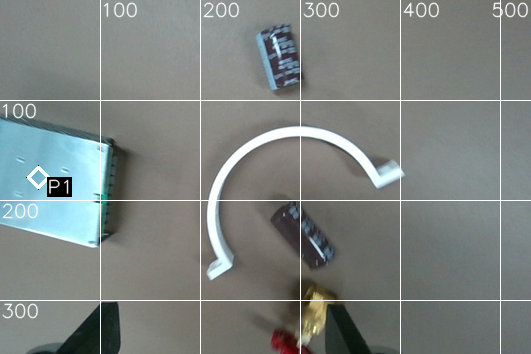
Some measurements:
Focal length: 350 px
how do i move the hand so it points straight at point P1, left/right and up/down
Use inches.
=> 6.8 inches left and 2.4 inches up.
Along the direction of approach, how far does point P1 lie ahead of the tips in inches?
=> 6.0 inches.
